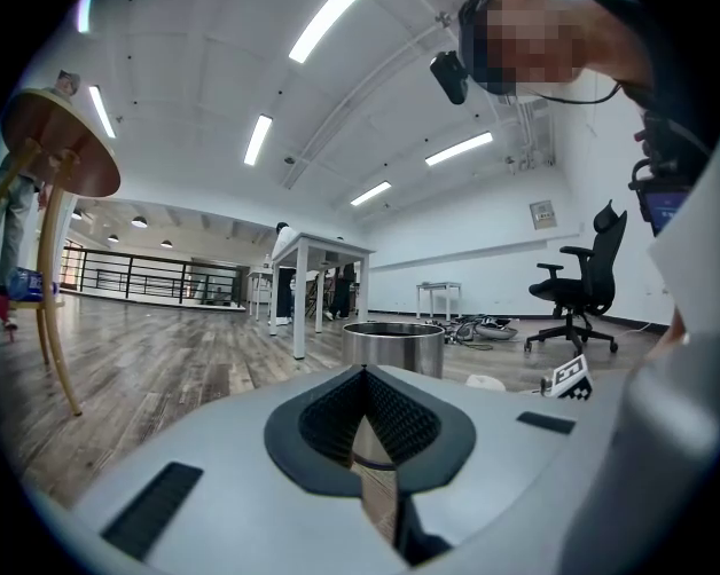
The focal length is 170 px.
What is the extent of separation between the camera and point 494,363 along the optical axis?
2.592 feet

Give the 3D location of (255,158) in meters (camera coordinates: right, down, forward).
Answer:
(-1.887, -2.310, 2.392)

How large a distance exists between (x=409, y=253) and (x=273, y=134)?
427.4 centimetres

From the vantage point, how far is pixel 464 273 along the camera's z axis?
3.55 meters

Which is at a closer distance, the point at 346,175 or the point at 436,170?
the point at 436,170

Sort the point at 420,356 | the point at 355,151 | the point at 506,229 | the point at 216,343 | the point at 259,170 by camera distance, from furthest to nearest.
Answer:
the point at 259,170
the point at 355,151
the point at 506,229
the point at 216,343
the point at 420,356

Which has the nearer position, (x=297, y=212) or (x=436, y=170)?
(x=436, y=170)

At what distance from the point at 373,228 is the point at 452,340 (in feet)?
16.14

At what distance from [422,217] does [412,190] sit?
2.456 ft

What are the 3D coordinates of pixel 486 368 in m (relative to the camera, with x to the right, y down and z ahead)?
(0.671, 0.433, 0.752)

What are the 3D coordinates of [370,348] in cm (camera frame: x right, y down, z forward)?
(2.0, 11.3, 30.8)

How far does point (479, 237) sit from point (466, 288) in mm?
1150

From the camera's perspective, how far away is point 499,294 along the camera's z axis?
9.780 feet

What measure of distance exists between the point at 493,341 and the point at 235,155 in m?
5.62

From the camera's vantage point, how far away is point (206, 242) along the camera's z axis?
4.80 m

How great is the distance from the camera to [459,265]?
365.2cm

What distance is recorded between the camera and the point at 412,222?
14.787 feet

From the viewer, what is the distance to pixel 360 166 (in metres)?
3.55

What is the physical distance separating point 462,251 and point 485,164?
1.97 metres

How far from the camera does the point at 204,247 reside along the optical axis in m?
4.76

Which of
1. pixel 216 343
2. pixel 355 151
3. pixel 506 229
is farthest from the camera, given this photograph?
pixel 355 151

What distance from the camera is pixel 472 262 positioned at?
11.185 ft

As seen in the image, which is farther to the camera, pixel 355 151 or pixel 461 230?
pixel 461 230
